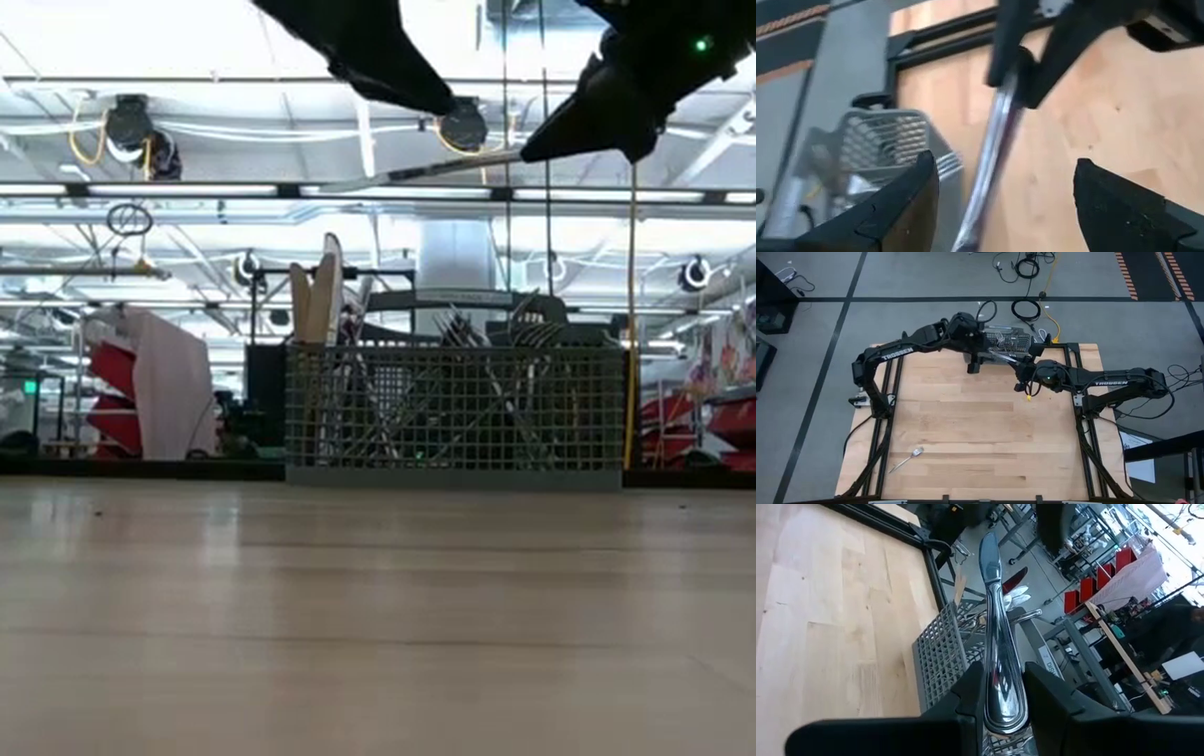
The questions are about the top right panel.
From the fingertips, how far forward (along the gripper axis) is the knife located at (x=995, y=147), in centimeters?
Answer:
4.5 centimeters
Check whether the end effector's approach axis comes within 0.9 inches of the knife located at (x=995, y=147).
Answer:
yes
